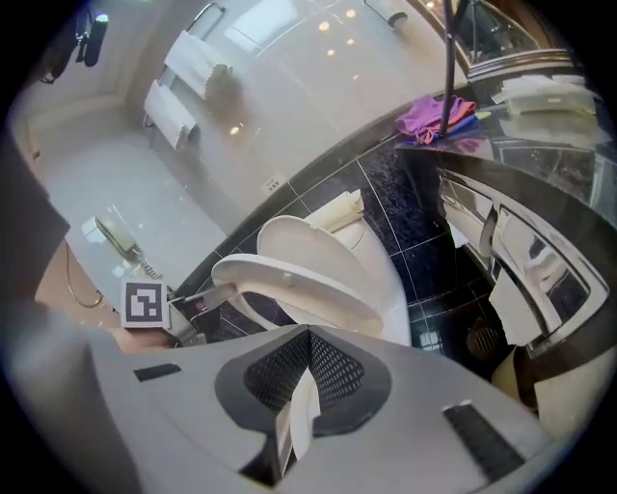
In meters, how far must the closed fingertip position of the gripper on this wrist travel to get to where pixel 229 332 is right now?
0.629

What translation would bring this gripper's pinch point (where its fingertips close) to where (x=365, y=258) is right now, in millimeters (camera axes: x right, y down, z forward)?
(164, -35, 279)

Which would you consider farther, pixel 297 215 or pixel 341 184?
pixel 297 215

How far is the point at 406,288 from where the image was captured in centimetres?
67.1

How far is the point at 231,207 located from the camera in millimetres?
594

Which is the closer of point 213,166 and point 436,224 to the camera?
point 436,224

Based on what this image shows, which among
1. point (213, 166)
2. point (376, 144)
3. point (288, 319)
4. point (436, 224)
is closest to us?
point (376, 144)

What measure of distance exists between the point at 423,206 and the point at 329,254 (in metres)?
0.382

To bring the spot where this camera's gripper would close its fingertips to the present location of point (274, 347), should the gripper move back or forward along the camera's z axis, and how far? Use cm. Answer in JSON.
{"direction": "back", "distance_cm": 3.4}

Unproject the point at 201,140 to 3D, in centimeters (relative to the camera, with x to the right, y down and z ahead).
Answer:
(-42.9, -44.2, 41.5)

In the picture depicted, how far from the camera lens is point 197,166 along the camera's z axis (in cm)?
48.9

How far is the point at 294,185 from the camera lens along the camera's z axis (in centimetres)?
48.2

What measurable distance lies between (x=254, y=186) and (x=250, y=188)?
20 millimetres

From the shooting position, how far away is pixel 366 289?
369 millimetres

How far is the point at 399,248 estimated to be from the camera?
1.778 ft

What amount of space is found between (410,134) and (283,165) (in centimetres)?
38.3

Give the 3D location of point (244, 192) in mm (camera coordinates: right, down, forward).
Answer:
(-260, -238, 535)

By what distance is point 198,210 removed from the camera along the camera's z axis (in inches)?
24.35

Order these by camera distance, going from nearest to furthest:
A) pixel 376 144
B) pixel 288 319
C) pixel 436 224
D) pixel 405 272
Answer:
pixel 376 144
pixel 436 224
pixel 405 272
pixel 288 319

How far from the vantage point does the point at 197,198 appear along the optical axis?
595 millimetres

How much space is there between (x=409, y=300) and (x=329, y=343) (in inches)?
34.78

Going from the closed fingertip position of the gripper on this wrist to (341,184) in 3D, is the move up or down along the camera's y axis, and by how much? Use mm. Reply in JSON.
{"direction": "up", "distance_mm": 273}

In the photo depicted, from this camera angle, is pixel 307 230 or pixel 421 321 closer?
pixel 307 230

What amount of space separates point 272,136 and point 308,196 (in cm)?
23.4

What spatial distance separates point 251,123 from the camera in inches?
14.53

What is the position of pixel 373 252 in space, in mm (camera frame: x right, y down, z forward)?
(195, 3, 417)

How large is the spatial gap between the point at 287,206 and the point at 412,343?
0.892 meters
